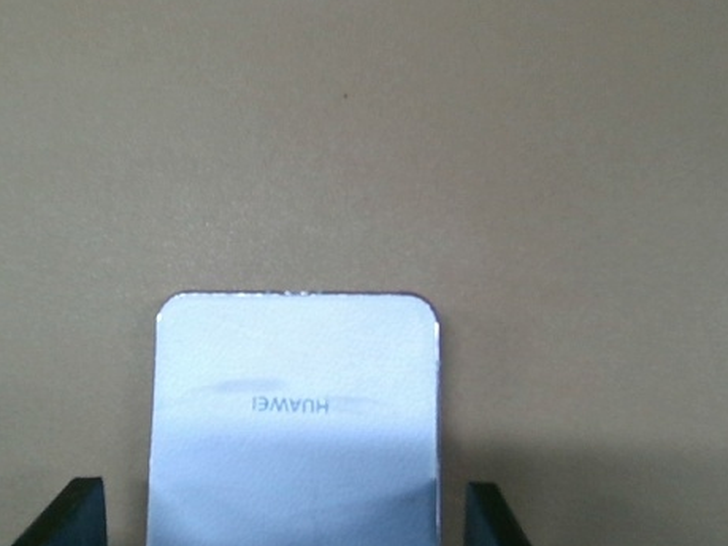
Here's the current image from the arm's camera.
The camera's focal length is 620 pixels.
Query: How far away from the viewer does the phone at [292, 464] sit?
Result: 6.1 in
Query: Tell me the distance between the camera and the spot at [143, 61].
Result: 7.5 in
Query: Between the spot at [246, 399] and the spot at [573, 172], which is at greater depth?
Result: the spot at [573, 172]
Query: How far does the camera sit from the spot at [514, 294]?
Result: 7.1 in
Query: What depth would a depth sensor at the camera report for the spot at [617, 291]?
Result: 7.1 in
